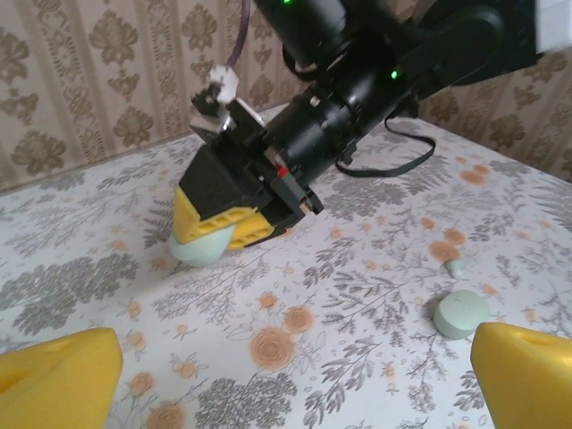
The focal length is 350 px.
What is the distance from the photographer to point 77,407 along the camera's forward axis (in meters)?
0.075

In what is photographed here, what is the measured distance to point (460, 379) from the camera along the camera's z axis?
1.059 ft

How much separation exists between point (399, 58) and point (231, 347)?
27.7 cm

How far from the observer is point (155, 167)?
0.535m

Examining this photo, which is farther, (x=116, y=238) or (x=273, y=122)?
(x=116, y=238)

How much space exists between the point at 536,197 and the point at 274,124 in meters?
0.528

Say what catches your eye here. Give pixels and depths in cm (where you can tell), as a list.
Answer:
- purple cable (240, 36)
- round mint earbud (461, 312): 35.0 cm
- case (200, 249): 26.2 cm

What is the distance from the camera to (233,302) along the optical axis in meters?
0.365

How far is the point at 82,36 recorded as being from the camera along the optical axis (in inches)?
18.24

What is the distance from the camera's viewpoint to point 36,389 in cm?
6.3

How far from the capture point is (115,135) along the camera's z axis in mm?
564

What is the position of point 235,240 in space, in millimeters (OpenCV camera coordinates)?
(-43, 21, 281)

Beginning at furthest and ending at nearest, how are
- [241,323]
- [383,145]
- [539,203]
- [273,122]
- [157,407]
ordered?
[383,145] > [539,203] > [241,323] > [157,407] > [273,122]

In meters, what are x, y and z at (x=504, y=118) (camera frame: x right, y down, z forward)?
(0.437, -0.196, 0.700)

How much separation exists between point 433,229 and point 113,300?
0.408m

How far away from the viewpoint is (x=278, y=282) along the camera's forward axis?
15.36 inches

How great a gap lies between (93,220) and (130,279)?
0.379ft

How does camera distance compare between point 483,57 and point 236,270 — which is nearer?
point 483,57
